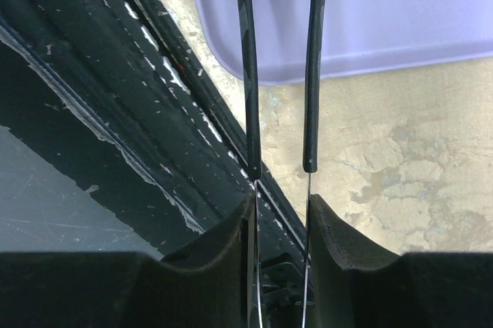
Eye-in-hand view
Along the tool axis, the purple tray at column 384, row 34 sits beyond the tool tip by 0.09 meters.
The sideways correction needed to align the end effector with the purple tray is 0.06 meters to the right.
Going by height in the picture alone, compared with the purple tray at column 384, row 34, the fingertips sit lower.
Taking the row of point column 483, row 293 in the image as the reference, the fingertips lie above it.
